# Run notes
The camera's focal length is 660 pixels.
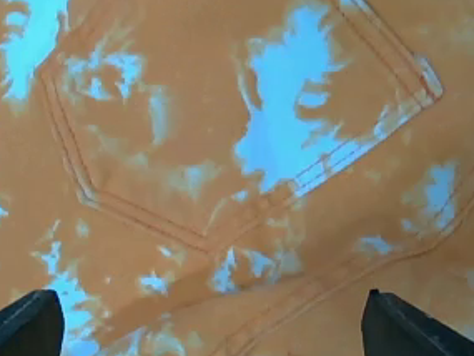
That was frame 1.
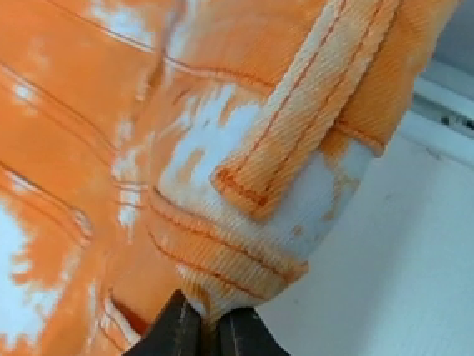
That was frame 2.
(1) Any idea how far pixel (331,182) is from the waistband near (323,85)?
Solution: 1.9 centimeters
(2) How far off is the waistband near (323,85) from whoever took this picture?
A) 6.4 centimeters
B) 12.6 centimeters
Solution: B
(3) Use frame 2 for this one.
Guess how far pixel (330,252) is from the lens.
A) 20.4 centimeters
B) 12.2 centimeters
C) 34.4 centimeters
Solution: C
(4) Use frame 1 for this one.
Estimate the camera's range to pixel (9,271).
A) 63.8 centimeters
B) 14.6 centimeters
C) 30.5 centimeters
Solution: C
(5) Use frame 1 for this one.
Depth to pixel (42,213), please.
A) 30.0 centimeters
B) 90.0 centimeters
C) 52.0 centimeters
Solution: A
